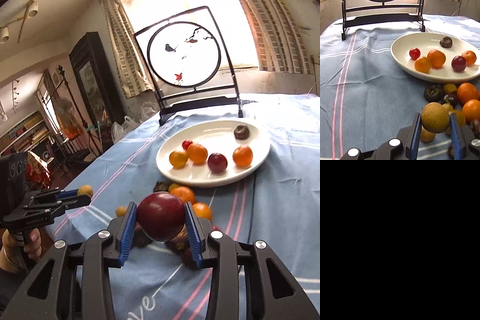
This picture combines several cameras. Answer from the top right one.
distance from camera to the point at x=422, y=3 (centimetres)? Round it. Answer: Around 54 centimeters.
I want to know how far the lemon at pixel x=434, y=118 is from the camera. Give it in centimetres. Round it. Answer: Around 10 centimeters.
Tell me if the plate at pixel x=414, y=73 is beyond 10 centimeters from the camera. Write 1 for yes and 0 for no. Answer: 1
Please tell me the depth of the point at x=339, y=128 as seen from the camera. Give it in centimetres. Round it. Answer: Around 20 centimeters.
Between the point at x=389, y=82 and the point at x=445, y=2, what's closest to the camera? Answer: The point at x=389, y=82.
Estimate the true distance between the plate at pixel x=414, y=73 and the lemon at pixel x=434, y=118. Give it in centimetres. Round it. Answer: Around 17 centimeters.
